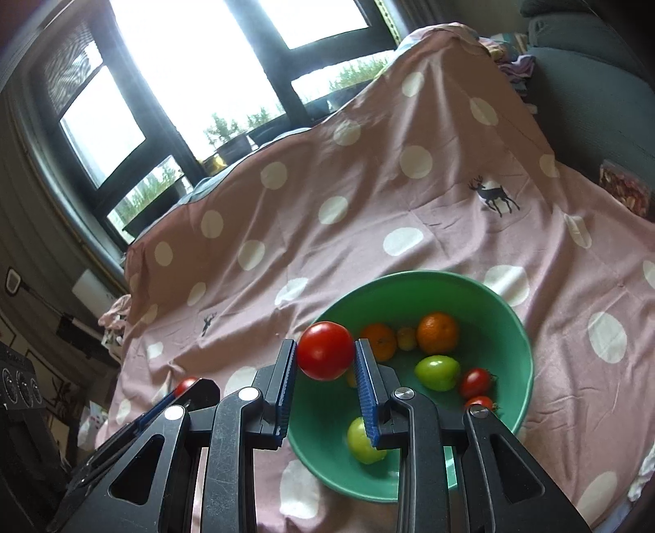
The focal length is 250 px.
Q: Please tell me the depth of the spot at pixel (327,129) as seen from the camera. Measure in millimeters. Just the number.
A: 523
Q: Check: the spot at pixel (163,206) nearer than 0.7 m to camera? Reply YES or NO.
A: NO
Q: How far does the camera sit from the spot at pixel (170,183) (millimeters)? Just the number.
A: 1084
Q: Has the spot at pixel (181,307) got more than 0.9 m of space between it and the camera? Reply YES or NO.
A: NO
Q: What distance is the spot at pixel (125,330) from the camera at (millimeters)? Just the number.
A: 590
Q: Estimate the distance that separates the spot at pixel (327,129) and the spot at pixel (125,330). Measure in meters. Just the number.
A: 0.811
